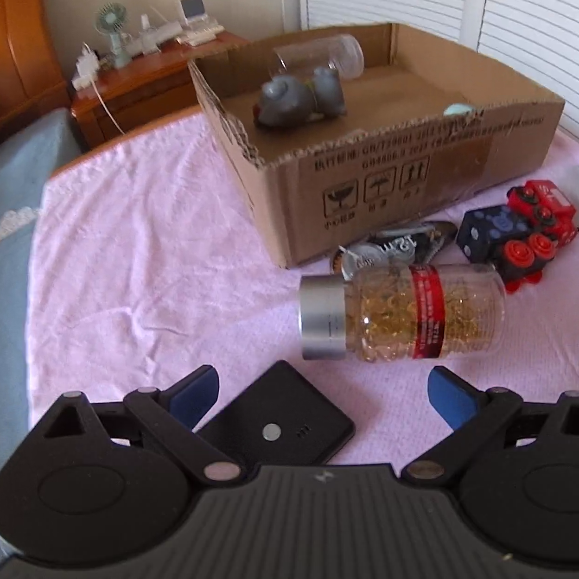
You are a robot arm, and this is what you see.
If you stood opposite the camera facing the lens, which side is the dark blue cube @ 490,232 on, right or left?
left
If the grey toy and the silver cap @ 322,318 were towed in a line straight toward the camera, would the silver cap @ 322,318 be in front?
yes
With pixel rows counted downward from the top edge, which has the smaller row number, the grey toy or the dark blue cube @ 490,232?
the grey toy
